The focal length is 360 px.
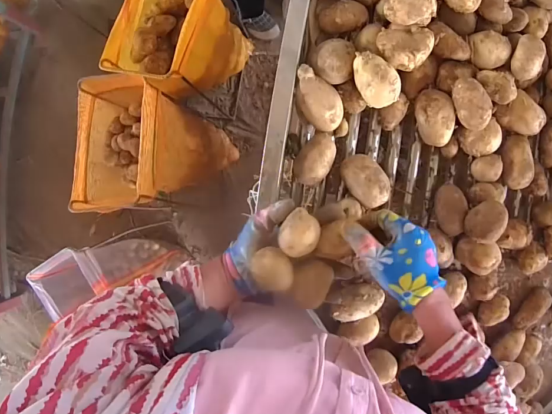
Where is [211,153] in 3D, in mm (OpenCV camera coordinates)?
(-206, -164, 1128)

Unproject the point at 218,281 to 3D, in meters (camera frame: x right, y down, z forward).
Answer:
(-0.069, 0.089, 0.422)

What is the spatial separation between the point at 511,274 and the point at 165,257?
1.028 meters

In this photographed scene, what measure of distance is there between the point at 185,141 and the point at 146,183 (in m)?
0.264

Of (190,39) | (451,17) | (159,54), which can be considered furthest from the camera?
(159,54)

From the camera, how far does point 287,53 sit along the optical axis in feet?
1.447

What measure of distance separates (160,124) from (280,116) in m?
0.430

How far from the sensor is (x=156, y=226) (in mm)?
1282

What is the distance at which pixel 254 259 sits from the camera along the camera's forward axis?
409 millimetres

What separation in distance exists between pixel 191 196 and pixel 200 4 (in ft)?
2.362

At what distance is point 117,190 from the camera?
0.991 m

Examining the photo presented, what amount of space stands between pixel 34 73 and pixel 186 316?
148.5 cm

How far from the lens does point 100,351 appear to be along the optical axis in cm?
28.1

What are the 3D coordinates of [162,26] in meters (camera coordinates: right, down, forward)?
(-0.320, -0.471, 0.855)

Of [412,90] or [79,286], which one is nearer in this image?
[412,90]

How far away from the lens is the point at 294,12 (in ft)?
1.432

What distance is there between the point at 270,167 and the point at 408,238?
196 millimetres

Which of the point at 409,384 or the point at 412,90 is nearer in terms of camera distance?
the point at 409,384

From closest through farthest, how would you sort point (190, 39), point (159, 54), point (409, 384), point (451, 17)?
point (409, 384)
point (451, 17)
point (190, 39)
point (159, 54)

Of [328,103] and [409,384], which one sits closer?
[409,384]

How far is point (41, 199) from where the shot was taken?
1314mm

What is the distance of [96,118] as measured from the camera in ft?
2.743

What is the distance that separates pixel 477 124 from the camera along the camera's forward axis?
0.420m
